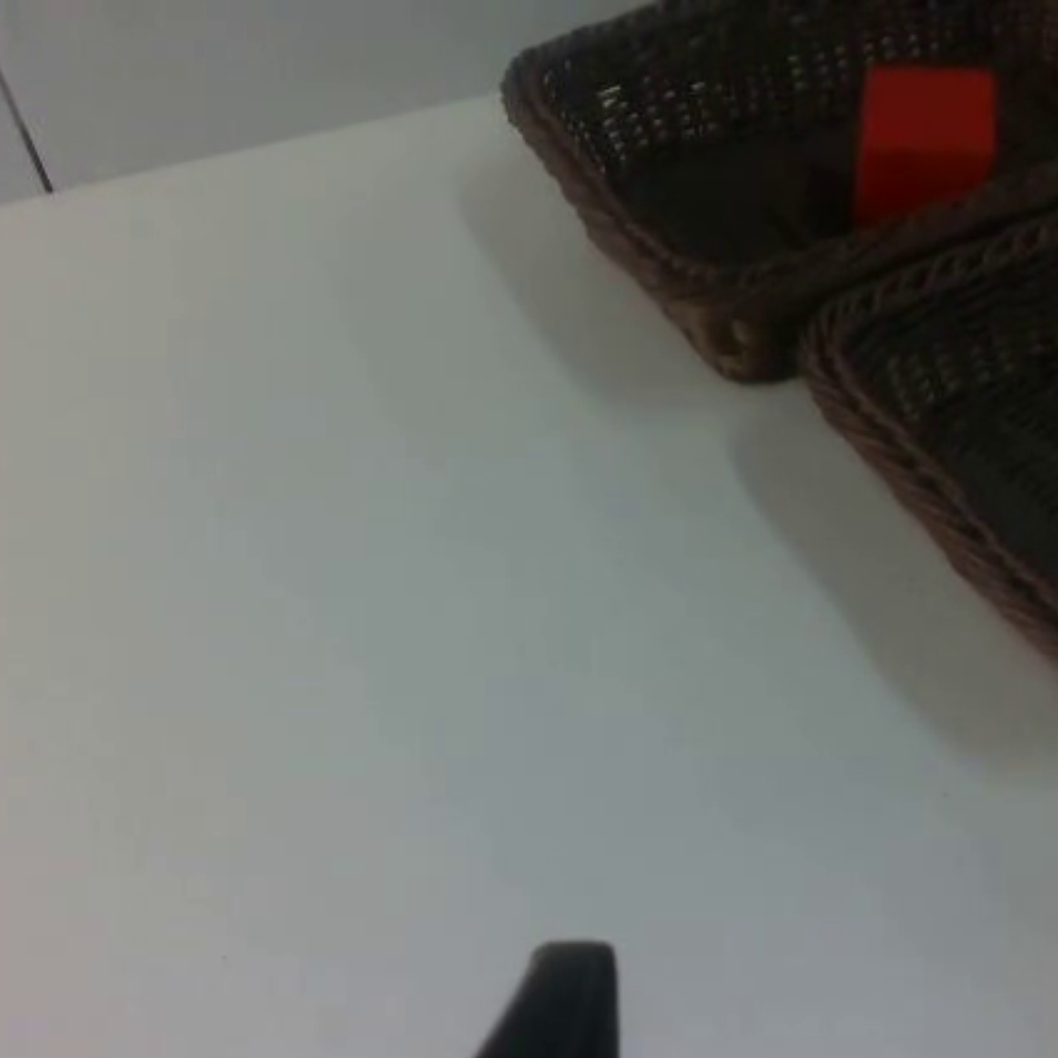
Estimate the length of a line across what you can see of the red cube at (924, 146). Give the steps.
Actual span: about 5.0 cm
Opposite edges: (860, 146), (994, 146)
Apparent span = 994 - 860 = 134 px
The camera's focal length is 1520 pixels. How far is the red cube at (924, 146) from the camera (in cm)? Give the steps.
Depth = focal length * actual span / apparent span = 1520 * 5.0 / 134 = 56.7 cm
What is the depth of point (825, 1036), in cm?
42.1
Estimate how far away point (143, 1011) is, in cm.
44.1
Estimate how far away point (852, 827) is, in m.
0.463
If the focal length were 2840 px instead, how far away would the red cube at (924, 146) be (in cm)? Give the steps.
Depth = focal length * actual span / apparent span = 2840 * 5.0 / 134 = 106.0 cm
